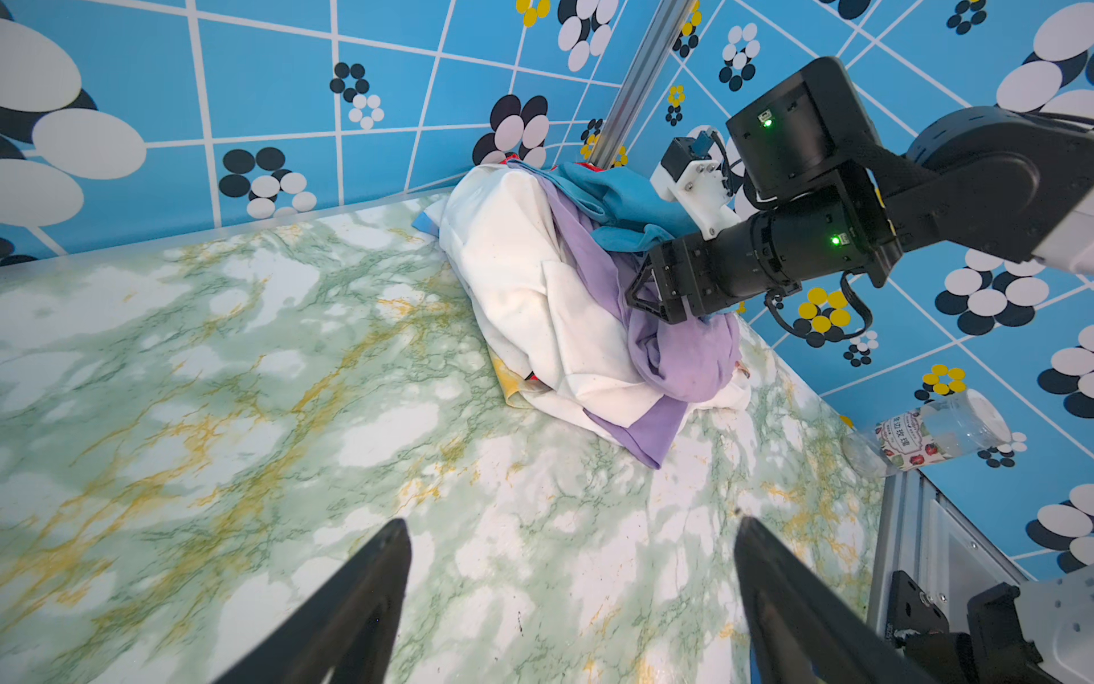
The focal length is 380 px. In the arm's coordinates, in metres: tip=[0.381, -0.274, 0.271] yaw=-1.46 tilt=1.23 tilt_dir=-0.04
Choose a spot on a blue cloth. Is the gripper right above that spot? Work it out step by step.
Blue cloth: pixel (613, 195)
Spot straight below the gripper: (424, 637)
Error right in the picture ~ 0.107 m
Error up in the picture ~ 0.373 m
Picture right, in the arm's axes = (cos(yaw), sin(yaw)) = (cos(-1.46), sin(-1.46)) = (0.111, -0.994)
Picture up, in the arm's axes = (-sin(yaw), cos(yaw)) = (0.994, 0.111)
Move = error right * picture right + error up * picture up = 0.107 * (0.111, -0.994) + 0.373 * (0.994, 0.111) = (0.383, -0.065) m
Target = tip + move = (0.381, -0.274) + (0.383, -0.065) = (0.764, -0.339) m
Distance to move = sqrt(0.383**2 + (-0.065)**2) = 0.388 m
Lined up (within 0.02 m)? 0.388 >= 0.02, so no
